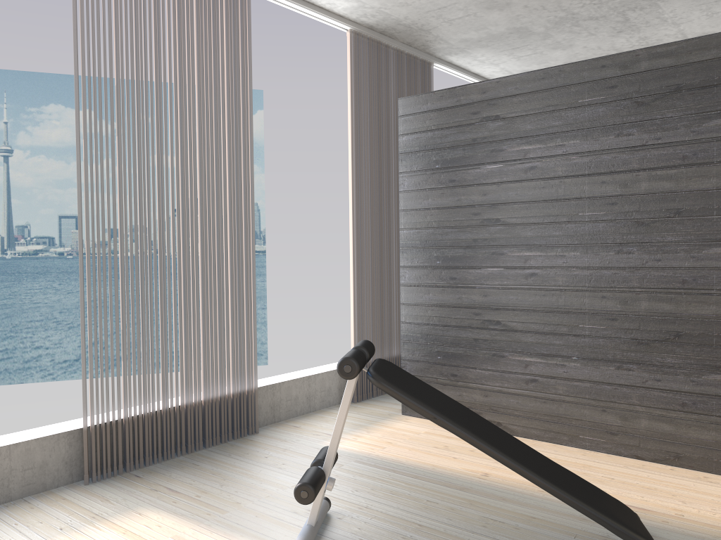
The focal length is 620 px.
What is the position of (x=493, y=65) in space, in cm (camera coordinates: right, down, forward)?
(119, -183, 558)

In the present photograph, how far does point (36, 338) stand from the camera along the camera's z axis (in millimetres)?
29617

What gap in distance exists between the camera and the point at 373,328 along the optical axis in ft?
15.6

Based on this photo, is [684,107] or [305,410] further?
[305,410]

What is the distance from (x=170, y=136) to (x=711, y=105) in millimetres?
2749

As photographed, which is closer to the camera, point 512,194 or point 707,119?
point 707,119

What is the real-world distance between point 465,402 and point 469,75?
3221mm

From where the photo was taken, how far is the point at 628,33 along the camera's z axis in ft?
15.7

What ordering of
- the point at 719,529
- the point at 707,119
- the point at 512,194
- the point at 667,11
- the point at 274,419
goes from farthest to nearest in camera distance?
the point at 667,11
the point at 274,419
the point at 512,194
the point at 707,119
the point at 719,529

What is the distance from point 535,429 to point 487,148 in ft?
5.58

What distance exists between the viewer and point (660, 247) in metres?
3.18

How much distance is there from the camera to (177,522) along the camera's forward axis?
259 cm

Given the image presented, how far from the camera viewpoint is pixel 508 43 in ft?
16.4

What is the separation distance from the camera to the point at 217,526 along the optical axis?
255cm

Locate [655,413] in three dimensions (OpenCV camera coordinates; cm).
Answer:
(153, 74, 323)

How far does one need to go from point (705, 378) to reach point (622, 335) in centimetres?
43

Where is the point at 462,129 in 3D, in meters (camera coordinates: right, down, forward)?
(0.63, -0.88, 3.89)

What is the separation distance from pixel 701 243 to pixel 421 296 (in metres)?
1.68

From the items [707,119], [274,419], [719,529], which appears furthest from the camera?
[274,419]

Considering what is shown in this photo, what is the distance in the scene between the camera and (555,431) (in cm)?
357

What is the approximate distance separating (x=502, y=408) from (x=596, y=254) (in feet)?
3.56

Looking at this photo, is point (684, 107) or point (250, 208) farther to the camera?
point (250, 208)

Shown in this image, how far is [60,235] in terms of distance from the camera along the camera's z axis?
29.9 metres
